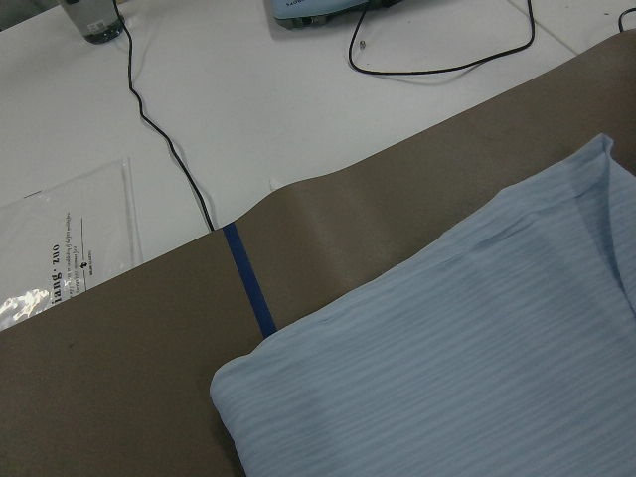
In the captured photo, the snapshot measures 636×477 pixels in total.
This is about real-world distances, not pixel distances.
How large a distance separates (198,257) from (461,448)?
0.701ft

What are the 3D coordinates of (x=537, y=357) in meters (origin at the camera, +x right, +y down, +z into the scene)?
(0.123, 0.065, 0.260)

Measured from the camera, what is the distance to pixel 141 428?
285 mm

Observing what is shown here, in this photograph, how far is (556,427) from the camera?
0.786 ft

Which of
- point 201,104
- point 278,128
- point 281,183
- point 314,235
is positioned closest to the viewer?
point 314,235

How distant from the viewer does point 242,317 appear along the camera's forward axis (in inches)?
12.21

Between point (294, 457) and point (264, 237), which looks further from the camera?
point (264, 237)

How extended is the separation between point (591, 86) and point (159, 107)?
0.489 m

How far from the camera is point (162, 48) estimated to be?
2.187 ft

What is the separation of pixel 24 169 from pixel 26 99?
0.477 ft

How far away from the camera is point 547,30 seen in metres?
0.533

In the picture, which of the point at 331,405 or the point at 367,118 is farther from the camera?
the point at 367,118

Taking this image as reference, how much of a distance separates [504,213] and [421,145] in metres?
0.090

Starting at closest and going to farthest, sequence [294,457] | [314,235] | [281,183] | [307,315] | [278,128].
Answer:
[294,457], [307,315], [314,235], [281,183], [278,128]

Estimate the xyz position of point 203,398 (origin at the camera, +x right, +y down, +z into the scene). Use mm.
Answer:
(-72, 98, 288)

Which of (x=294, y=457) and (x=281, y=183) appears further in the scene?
(x=281, y=183)

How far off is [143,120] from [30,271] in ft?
0.748

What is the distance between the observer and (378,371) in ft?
0.900

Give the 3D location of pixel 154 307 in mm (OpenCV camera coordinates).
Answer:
(-116, 47, 327)

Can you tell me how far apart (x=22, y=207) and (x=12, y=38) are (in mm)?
397

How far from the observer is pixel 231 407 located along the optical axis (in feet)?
0.863

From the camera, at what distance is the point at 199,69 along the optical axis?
0.626 metres

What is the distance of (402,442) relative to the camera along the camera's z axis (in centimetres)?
25.2
